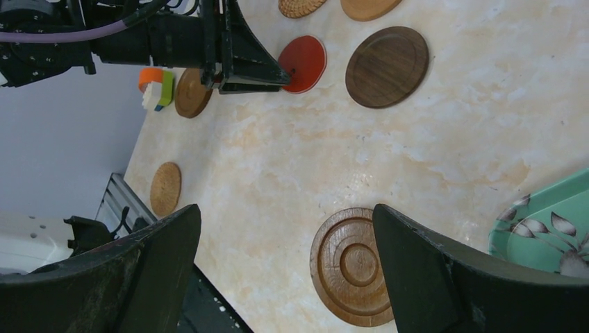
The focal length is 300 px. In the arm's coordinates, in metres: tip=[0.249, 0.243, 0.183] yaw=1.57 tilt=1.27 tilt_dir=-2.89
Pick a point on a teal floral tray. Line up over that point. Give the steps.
Teal floral tray: pixel (538, 236)
Going straight down, the gripper lands at: (403, 235)
Error right in the image ≈ 0.098 m
Error up in the image ≈ -0.007 m
Image right, in the arm's axes = (cos(yaw), sin(yaw)) = (cos(1.57), sin(1.57)) = (0.001, 1.000)
Image up, in the arm's axes = (-sin(yaw), cos(yaw)) = (-1.000, 0.001)
Move = error right × image right + error up × image up = 0.098 × (0.001, 1.000) + (-0.007) × (-1.000, 0.001) = (0.007, 0.098) m
Target = tip + move = (0.249, 0.243) + (0.007, 0.098) = (0.256, 0.341) m
Distance to move = √(0.007² + 0.098²) = 0.098 m
Lined up before moving (within 0.02 m)? 0.098 ≥ 0.02, so no
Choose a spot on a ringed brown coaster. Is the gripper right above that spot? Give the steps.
Ringed brown coaster: pixel (389, 60)
Going straight down, the gripper lands at: (403, 235)
Error right in the image ≈ 0.010 m (as if seen from straight overhead; perspective puts the point's pixel left of the landing spot)
Error up in the image ≈ 0.176 m
Image right, in the arm's axes = (cos(yaw), sin(yaw)) = (cos(1.57), sin(1.57)) = (0.001, 1.000)
Image up, in the arm's axes = (-sin(yaw), cos(yaw)) = (-1.000, 0.001)
Move = error right × image right + error up × image up = 0.010 × (0.001, 1.000) + 0.176 × (-1.000, 0.001) = (-0.176, 0.010) m
Target = tip + move = (0.249, 0.243) + (-0.176, 0.010) = (0.073, 0.253) m
Distance to move = √((-0.176)² + 0.010²) = 0.176 m
Lined up (within 0.02 m)? 0.176 ≥ 0.02, so no
